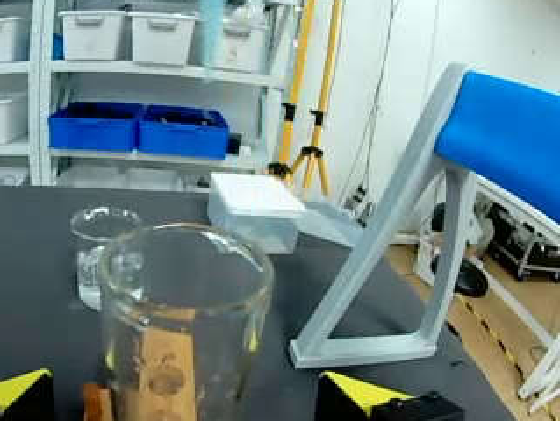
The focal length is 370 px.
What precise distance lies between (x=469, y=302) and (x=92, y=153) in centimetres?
233.5

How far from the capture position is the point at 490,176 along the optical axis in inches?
7.97

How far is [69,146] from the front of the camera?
1.489 m

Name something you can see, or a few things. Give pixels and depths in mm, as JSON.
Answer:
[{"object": "tube", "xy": [181, 346], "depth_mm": 62}]

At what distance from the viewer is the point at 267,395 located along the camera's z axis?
26.9 centimetres

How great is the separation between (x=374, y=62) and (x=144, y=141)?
5.413ft

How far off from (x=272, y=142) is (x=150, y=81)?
823 mm

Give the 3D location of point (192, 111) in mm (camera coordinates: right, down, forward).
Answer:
(-492, -588, 2078)

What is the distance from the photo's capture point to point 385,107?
2525 millimetres

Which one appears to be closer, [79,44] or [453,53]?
[79,44]

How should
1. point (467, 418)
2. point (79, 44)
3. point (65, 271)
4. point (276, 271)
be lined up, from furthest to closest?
point (79, 44) → point (276, 271) → point (65, 271) → point (467, 418)

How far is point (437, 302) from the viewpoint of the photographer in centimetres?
33.3

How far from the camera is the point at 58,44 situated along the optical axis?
139.5cm

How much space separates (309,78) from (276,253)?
1.958 metres

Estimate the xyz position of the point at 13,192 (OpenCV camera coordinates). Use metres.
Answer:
(-0.437, -0.041, 0.501)

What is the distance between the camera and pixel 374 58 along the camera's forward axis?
7.680ft

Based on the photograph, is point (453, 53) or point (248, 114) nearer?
point (248, 114)

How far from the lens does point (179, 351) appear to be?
62mm
